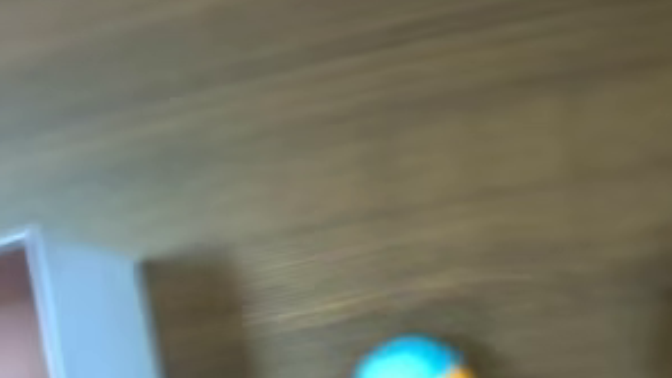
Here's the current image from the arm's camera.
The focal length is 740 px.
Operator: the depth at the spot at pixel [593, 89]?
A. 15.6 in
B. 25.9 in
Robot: A
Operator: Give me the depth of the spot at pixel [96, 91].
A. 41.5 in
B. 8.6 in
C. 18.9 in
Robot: C
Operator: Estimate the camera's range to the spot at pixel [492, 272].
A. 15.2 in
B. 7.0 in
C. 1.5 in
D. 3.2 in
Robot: A
